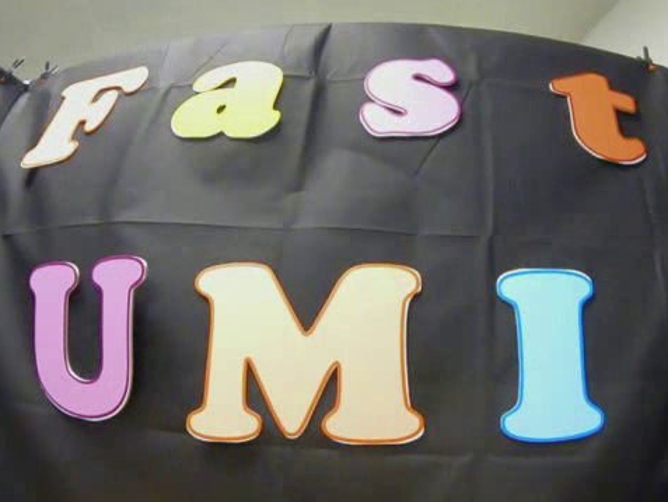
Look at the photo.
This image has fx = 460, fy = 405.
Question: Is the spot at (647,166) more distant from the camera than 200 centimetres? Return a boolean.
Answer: False

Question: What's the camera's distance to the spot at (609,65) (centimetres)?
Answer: Depth: 89.3 centimetres.

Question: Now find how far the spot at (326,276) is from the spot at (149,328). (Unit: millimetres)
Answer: roughly 315 millimetres

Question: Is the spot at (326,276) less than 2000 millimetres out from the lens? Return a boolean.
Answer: True

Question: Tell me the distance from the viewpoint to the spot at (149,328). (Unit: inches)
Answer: It's about 27.5 inches away.

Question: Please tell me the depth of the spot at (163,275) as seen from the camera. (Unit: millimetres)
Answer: The spot at (163,275) sits about 736 millimetres away.

